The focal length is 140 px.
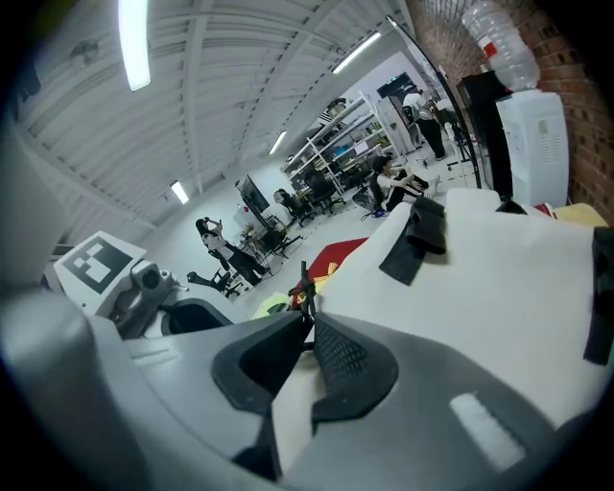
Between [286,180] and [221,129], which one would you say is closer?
[221,129]

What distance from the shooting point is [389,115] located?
9.970 ft

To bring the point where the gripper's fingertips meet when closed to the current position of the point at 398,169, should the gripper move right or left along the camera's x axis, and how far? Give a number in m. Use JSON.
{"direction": "right", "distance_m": 1.148}

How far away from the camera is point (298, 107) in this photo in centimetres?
322.2

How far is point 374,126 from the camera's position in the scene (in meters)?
2.669

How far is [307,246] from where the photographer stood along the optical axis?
104.53 inches

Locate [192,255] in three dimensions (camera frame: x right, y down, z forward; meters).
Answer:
(-3.286, 0.412, 3.396)

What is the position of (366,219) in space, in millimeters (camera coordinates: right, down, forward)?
(847, -328, 2072)

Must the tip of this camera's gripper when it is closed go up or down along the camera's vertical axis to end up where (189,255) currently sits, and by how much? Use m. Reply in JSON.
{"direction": "down", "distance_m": 0.358}

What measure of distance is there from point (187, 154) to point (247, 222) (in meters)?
2.297

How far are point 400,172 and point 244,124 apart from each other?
3.395 meters

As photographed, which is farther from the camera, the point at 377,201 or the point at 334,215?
the point at 334,215

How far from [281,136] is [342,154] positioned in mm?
1835

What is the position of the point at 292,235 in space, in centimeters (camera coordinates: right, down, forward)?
(-47.3, -15.0, 390.0)

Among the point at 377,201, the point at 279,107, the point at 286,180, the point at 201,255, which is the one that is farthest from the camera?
the point at 286,180

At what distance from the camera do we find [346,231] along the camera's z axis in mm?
2159

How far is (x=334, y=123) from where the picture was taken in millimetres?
3092

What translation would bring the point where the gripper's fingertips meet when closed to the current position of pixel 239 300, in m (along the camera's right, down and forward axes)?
(-1.382, 1.132, 2.474)

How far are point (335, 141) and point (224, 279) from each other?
4.389 metres

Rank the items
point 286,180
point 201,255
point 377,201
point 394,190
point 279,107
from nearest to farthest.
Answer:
point 394,190 → point 377,201 → point 279,107 → point 201,255 → point 286,180

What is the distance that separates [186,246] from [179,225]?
64.5 centimetres

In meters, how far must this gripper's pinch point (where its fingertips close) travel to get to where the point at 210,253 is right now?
2.722

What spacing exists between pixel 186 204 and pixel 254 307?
3732mm

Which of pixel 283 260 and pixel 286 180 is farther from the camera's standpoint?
pixel 286 180

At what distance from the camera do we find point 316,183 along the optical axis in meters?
3.472

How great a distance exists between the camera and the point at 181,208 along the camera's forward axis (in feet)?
10.972

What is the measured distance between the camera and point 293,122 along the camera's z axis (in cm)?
366.7
